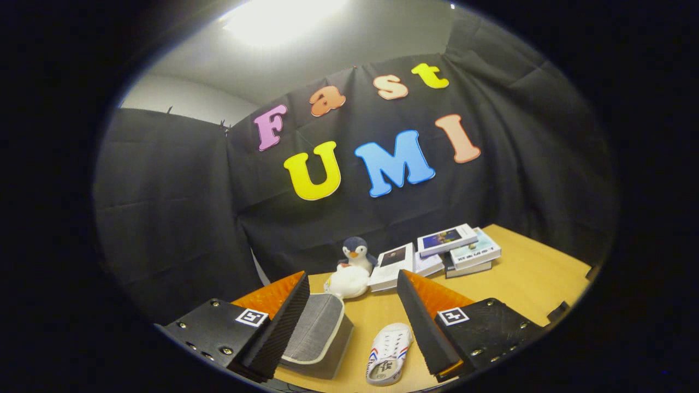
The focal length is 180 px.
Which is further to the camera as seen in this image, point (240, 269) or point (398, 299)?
point (240, 269)

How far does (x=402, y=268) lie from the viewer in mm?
558

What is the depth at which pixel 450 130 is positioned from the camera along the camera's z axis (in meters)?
0.79

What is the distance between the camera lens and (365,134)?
89.8 cm

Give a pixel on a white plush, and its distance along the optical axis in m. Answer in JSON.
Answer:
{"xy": [347, 282], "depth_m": 0.566}

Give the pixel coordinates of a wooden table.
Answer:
[535, 273]

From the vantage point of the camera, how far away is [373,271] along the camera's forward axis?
636 millimetres

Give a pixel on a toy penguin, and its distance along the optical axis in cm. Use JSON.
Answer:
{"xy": [357, 252], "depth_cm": 68.5}

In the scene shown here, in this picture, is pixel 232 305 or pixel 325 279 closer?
pixel 232 305

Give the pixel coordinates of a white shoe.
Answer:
(389, 353)

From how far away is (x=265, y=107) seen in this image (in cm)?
101.4

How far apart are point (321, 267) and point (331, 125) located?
3.144 feet

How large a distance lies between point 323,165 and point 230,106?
1999mm

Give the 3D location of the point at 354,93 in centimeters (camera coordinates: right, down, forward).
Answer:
(-0.3, -75.5, 88.3)

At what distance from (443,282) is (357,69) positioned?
1.39 meters

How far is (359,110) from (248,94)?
86.04 inches

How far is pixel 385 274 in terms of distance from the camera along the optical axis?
574mm

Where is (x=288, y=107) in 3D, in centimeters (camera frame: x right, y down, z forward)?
(-44.7, -74.2, 98.0)

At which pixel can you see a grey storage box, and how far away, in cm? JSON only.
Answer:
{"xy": [319, 335], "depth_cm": 25.2}

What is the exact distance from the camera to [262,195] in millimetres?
1040

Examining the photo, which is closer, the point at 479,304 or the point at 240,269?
the point at 479,304

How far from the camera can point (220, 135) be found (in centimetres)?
100.5
